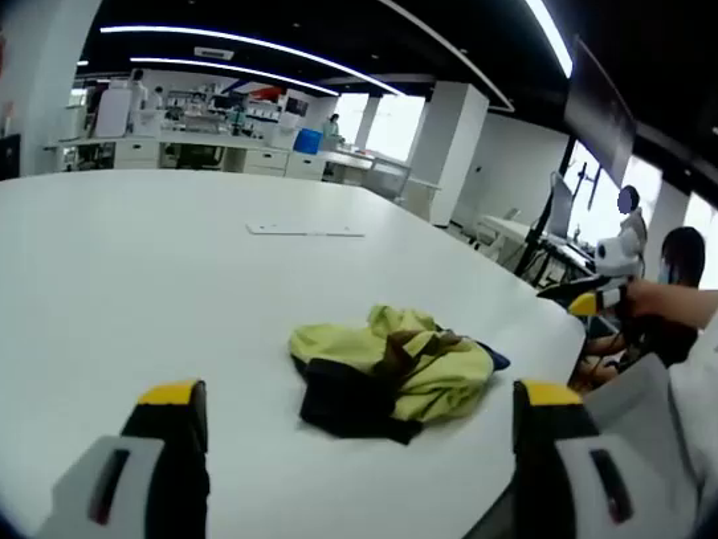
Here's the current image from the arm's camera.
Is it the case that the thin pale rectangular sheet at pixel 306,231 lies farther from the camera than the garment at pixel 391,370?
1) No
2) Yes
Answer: 2
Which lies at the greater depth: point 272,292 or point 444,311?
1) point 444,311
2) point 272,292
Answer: 1
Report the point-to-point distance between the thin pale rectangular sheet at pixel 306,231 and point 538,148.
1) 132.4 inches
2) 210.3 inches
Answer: 2
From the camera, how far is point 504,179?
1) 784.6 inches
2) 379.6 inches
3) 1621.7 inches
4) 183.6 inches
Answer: 4
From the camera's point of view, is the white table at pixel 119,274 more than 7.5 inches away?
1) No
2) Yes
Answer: 2
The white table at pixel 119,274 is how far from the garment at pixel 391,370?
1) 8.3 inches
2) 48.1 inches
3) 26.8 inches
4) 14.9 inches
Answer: 4
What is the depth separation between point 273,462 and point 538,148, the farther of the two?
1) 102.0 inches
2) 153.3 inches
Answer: 2
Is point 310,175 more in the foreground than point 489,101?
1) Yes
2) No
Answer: 1
